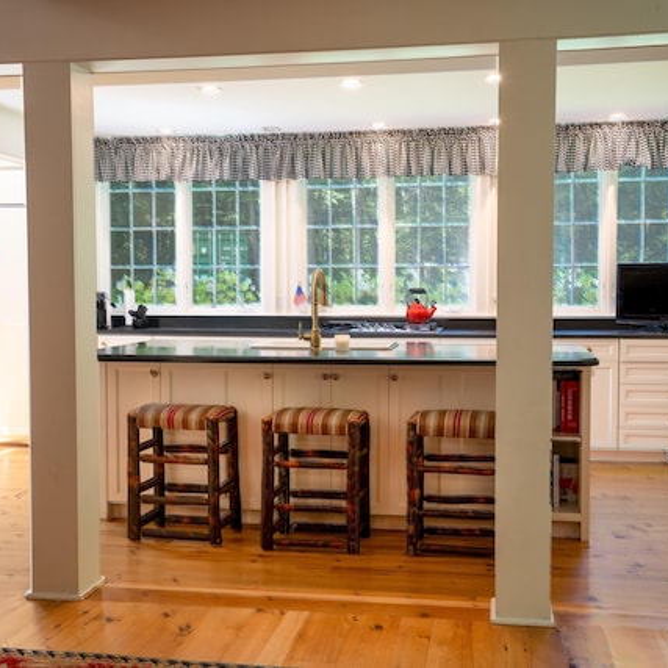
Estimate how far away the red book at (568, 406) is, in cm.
412.1
